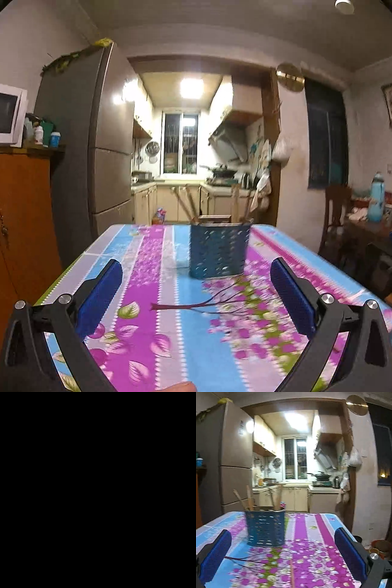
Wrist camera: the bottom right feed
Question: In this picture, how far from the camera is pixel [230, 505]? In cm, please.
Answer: 105.0 centimetres

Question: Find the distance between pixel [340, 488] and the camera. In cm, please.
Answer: 164.2 centimetres

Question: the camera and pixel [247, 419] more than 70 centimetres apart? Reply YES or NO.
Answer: YES

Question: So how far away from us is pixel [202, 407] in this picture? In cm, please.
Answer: 109.8 centimetres

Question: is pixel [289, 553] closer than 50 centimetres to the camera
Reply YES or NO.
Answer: YES

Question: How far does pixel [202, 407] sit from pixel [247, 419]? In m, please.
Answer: 0.761 metres

